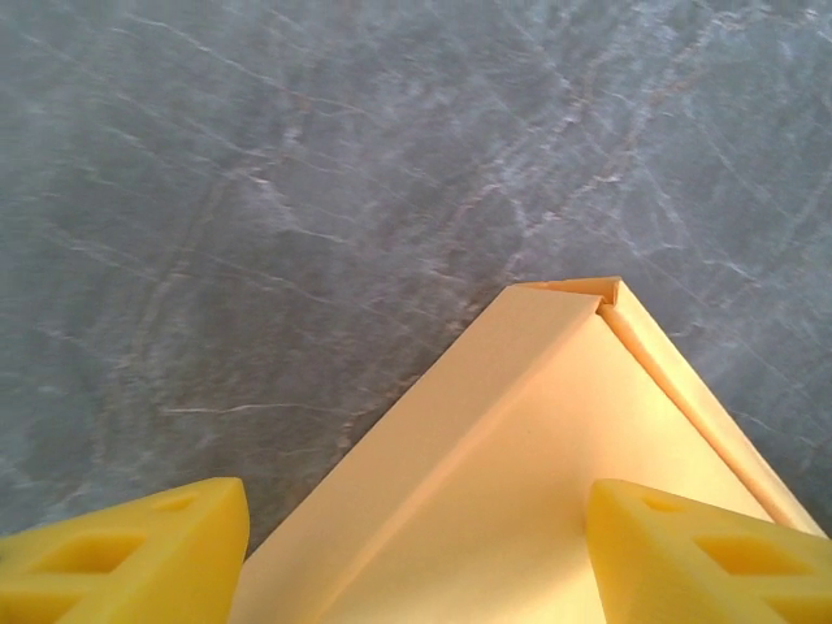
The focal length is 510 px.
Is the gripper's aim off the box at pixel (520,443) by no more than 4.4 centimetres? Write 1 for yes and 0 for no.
1
